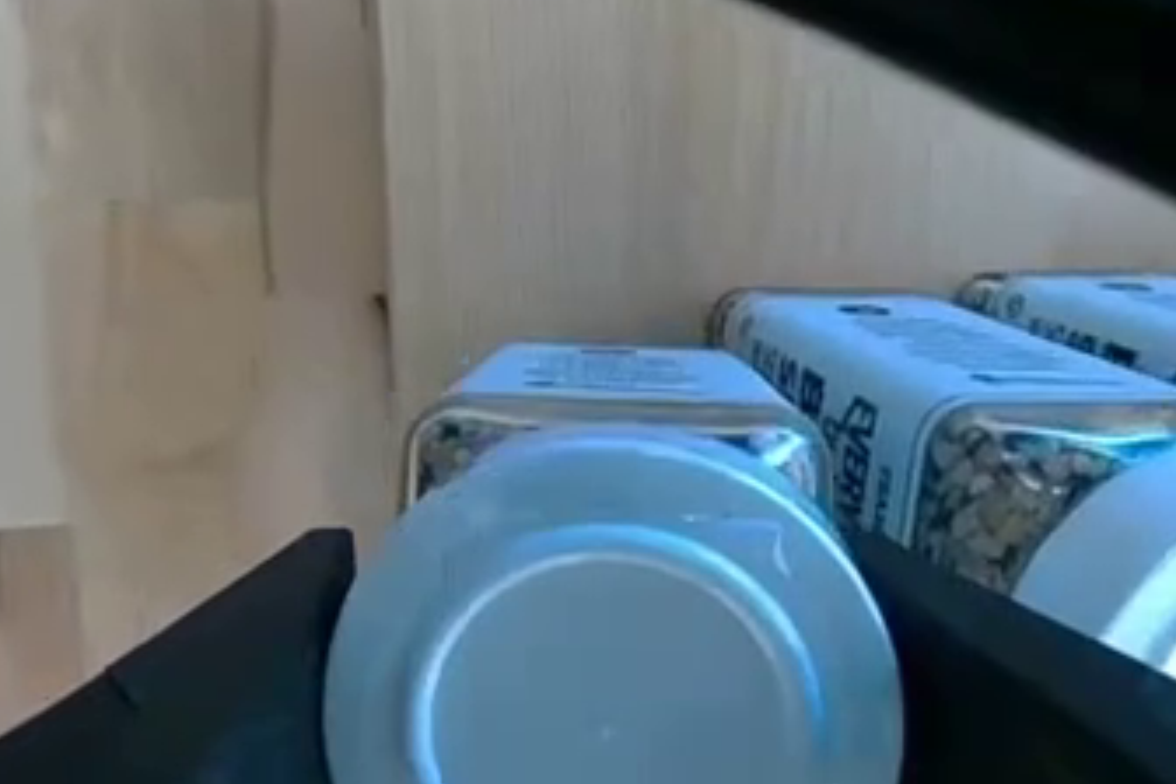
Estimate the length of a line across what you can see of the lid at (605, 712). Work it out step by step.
Actual size ≈ 4.2 cm
Endpoints: (323, 712), (901, 712)
Size in pixels = 901 - 323 = 578 px
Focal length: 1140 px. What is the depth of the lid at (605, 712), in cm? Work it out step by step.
Distance from the camera = focal length · actual size / size in pixels = 1140 · 4.2 / 578 = 8.3 cm
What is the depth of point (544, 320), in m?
0.193
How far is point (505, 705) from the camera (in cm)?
8.1
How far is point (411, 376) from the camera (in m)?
0.195
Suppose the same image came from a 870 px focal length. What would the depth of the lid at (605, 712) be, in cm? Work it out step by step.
Distance from the camera = focal length · actual size / size in pixels = 870 · 4.2 / 578 = 6.3 cm
